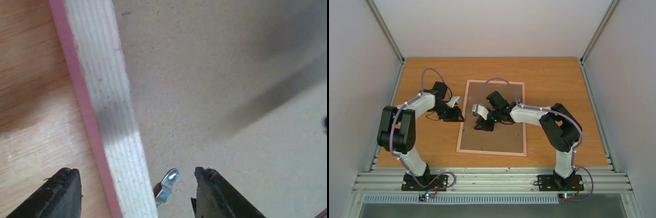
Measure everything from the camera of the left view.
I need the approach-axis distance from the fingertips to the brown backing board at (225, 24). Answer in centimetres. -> Roughly 6.9 centimetres.
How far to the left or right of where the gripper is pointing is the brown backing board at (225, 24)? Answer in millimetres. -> Right: 40 millimetres.
